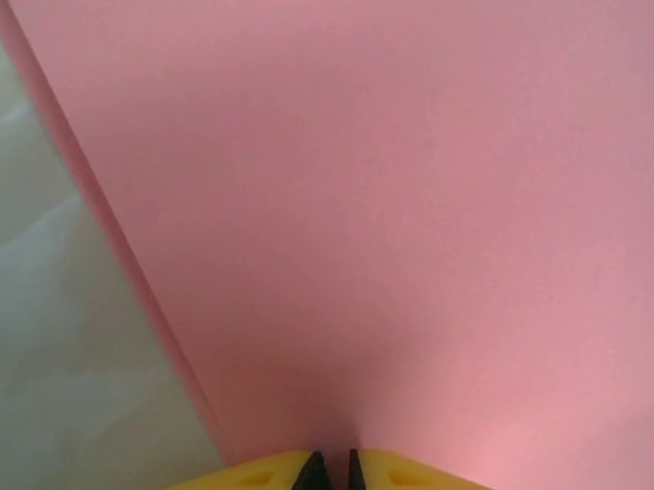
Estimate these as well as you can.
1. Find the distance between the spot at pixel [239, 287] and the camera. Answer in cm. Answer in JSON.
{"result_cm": 7.8}
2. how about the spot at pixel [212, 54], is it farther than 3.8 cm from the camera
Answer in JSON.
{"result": true}
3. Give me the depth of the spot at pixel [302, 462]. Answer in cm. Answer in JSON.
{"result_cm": 8.3}
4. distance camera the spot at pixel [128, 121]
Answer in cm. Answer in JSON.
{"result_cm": 7.1}
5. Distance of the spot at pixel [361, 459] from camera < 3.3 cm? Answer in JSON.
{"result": false}
